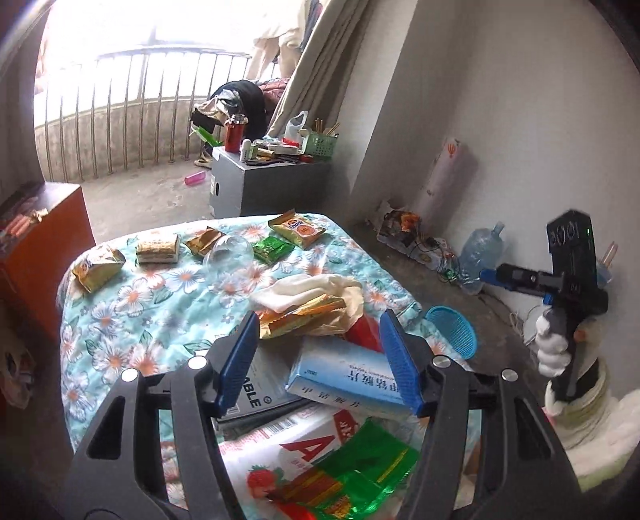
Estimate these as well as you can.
[request] is the camera less than 1 inch away from point (460, 388)
a. Yes b. No
[reply] b. No
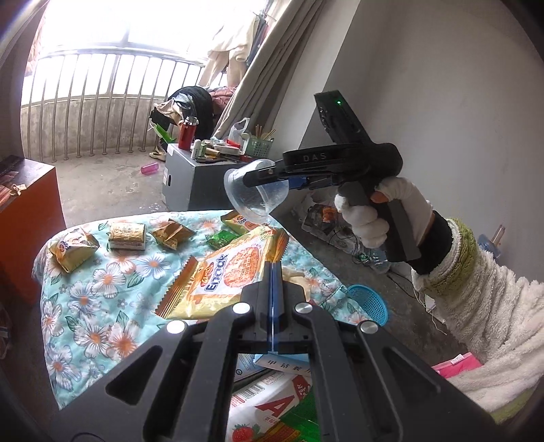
[request] is the camera less than 100 inches away from point (338, 83)
a. No b. Yes
[reply] b. Yes
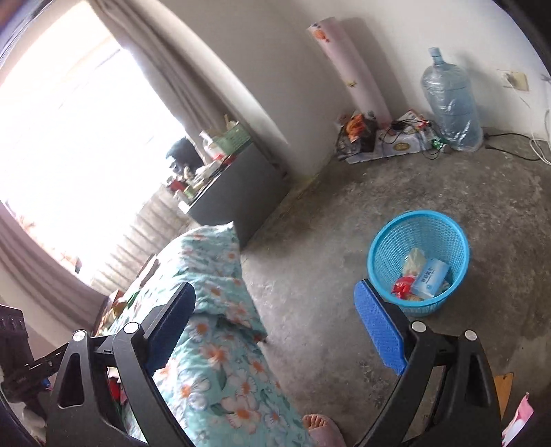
[request] is the camera less than 93 inches away from point (288, 216)
a. Yes b. No
[reply] a. Yes
